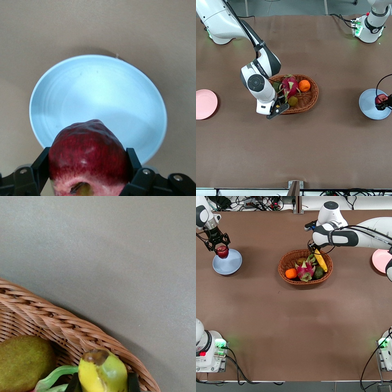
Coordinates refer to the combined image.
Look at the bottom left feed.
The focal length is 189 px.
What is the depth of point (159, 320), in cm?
21.9
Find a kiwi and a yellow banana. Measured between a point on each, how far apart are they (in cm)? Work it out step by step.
Kiwi: at (18, 363), depth ≈ 18.4 cm
Yellow banana: at (106, 391), depth ≈ 13.2 cm
Difference in the image plane ≈ 8.9 cm
Depth difference = 18.4 − 13.2 = 5.2 cm
Distance = √(difference in the image plane² + depth difference²) = √(8.9² + 5.2²) = 10.3 cm
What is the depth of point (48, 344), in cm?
20.5
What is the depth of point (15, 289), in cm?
17.0
